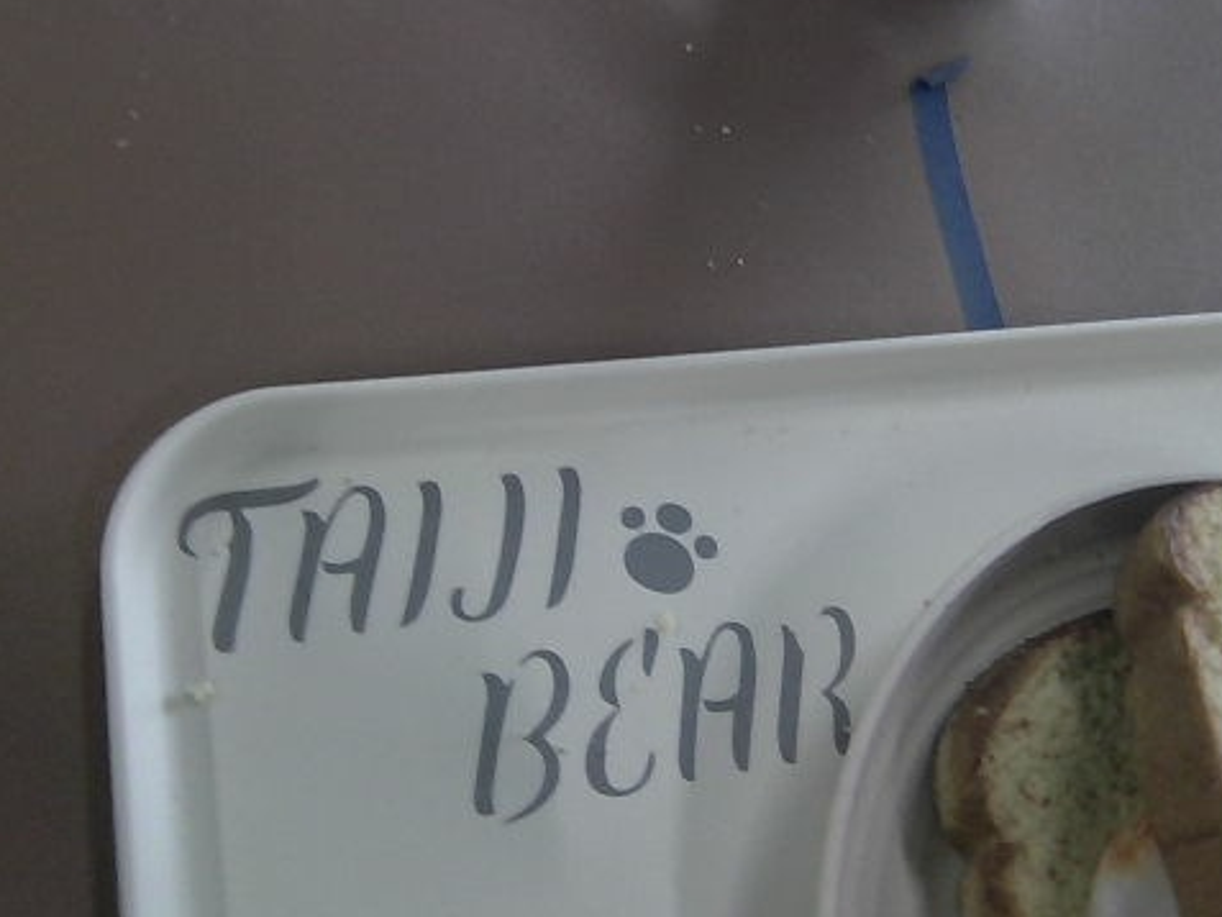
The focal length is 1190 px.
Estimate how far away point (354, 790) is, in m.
0.219
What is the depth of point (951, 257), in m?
0.293
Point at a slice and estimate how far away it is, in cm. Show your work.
Pixel: (1033, 756)
Edges: (953, 843), (1126, 826)
Apparent size = sqrt((1126 - 953)**2 + (843 - 826)**2) = 174 px
True size ~ 3.2 cm
Distance from the camera = focal length * true size / apparent size = 1190 * 3.2 / 174 = 21.9 cm
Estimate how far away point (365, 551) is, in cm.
23.5
